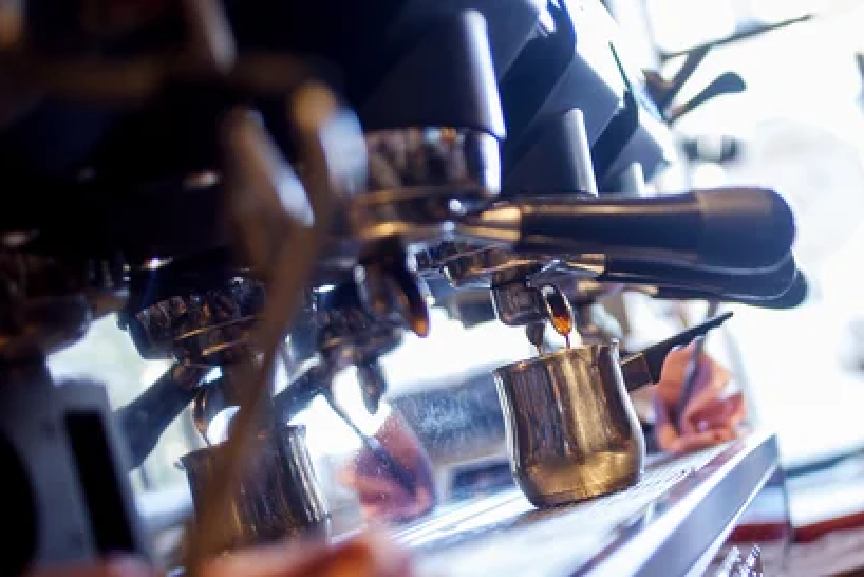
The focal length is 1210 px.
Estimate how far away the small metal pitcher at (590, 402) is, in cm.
78.9
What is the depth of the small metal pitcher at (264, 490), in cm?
66.1
